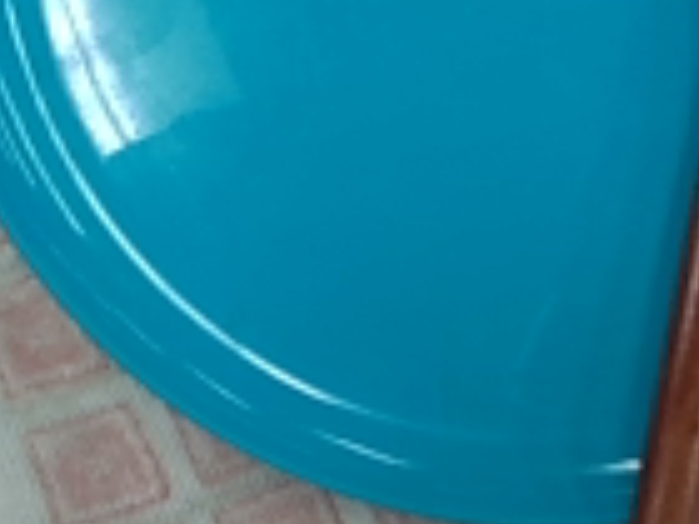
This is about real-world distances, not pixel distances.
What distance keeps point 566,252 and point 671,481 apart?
3.5cm

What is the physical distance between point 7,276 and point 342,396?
53mm

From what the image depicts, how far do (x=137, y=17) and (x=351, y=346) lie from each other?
0.184 ft

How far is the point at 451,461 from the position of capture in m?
0.217

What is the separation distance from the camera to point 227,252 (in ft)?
0.719

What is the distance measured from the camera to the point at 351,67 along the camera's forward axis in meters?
0.217

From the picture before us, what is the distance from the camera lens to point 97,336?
21.9 centimetres

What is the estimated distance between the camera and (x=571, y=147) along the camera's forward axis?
21.6 cm

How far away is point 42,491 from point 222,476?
0.027m

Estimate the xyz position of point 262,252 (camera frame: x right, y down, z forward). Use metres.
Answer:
(-0.013, -0.001, 0.219)

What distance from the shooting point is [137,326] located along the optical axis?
0.218 meters

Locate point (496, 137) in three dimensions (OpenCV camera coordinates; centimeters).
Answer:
(2.1, -1.8, 21.6)

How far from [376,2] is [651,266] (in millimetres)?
54

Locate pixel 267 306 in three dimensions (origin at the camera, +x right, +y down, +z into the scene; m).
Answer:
(-0.012, 0.006, 0.219)

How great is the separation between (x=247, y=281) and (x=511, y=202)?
40 millimetres

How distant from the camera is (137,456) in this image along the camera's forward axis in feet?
0.752

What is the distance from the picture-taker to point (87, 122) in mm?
218

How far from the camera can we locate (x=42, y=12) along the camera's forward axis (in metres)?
0.217
